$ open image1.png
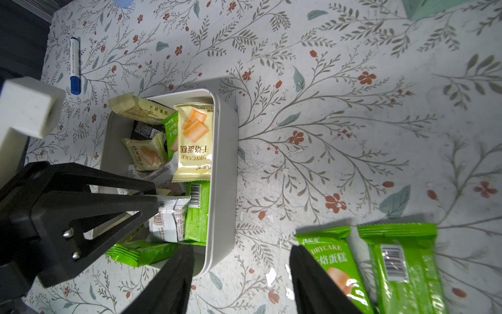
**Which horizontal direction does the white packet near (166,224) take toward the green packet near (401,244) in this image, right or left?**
right

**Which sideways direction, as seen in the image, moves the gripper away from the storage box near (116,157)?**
right

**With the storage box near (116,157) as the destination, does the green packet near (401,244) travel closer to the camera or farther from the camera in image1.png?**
farther

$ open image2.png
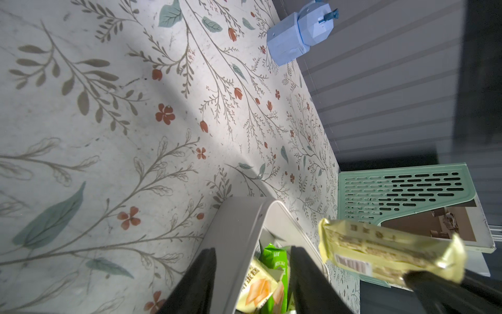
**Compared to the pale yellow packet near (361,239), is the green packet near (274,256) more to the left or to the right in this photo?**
left

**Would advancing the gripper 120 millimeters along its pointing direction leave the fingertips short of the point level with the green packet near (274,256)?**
No.

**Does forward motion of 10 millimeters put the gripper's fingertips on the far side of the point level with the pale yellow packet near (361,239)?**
No.

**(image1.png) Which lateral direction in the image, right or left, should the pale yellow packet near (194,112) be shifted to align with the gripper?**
right

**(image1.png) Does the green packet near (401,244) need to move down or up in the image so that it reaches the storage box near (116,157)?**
up

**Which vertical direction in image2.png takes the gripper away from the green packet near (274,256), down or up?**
up

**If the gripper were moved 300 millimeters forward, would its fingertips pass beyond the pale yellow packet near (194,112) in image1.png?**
Yes.

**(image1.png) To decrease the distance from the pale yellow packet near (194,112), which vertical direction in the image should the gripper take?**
up

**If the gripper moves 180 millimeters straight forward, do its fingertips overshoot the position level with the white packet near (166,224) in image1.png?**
Yes.

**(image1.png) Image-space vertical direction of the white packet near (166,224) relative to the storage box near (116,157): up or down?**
down

